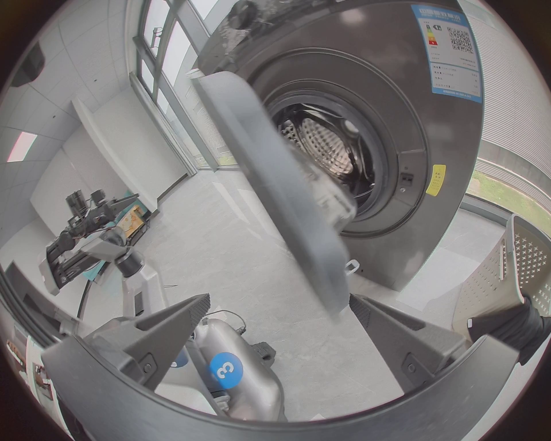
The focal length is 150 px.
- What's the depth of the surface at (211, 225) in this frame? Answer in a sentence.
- It's roughly 125.2 cm from the lens.
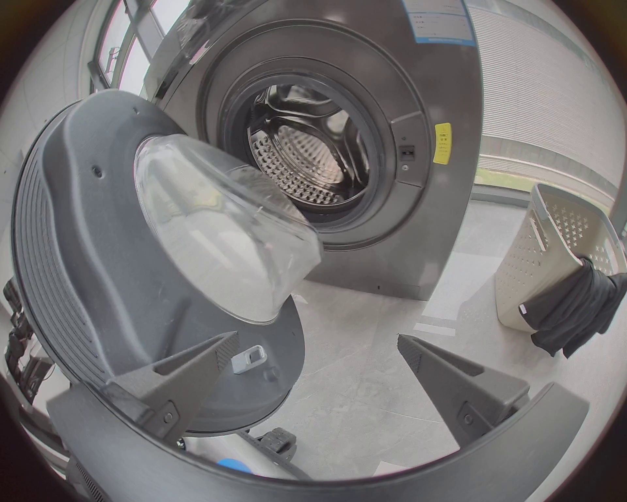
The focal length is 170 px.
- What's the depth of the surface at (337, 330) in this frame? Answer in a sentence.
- It's roughly 52.2 cm from the lens.
